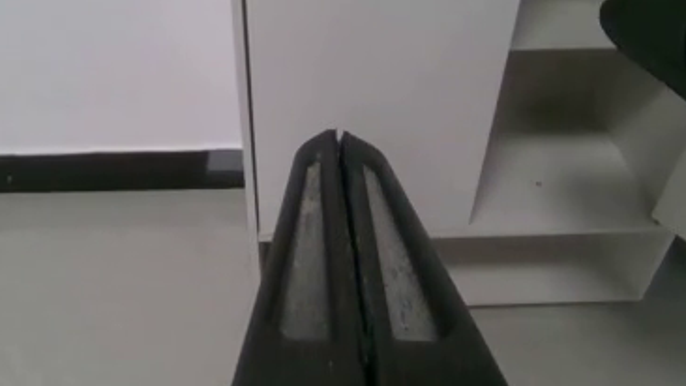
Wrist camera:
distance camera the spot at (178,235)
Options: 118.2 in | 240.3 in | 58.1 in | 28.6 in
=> 28.6 in
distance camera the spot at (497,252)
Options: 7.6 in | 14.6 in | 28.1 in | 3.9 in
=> 28.1 in
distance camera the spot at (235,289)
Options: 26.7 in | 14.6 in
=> 26.7 in
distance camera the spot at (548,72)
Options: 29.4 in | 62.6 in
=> 29.4 in
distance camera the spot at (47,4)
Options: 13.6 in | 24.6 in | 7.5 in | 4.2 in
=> 24.6 in
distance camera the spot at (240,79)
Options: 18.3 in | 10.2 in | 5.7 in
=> 18.3 in
